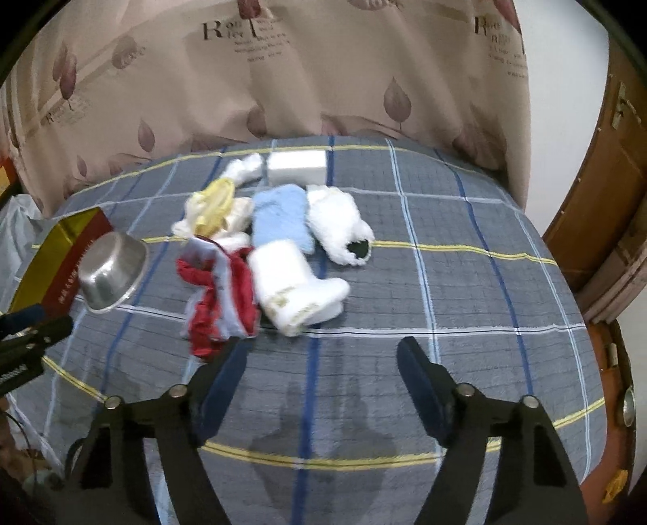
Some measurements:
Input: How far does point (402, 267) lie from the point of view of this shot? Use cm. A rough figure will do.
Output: 25 centimetres.
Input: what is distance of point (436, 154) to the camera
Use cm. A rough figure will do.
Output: 41 centimetres.
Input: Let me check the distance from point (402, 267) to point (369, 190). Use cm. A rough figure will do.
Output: 14 centimetres.
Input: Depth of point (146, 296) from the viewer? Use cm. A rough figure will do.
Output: 23 centimetres.
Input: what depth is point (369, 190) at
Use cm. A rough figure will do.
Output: 34 centimetres.
